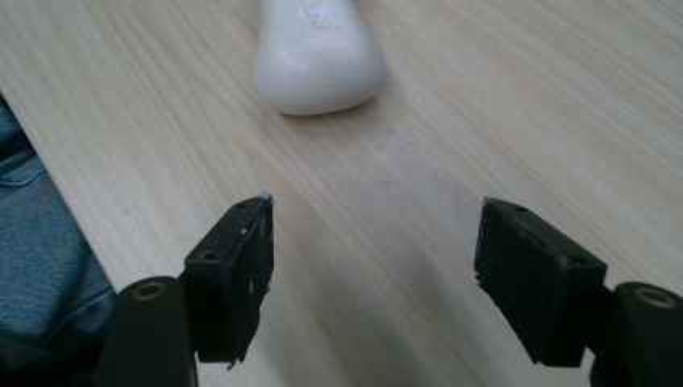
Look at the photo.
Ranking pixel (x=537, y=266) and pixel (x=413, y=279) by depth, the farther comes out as pixel (x=413, y=279).
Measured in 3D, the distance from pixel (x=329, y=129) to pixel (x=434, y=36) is 7 cm.
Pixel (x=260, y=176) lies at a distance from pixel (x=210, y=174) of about 2 cm.
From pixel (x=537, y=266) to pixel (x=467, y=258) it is 6 cm.
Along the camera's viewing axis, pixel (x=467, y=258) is 13 cm out.
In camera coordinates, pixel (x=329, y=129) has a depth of 15 cm.
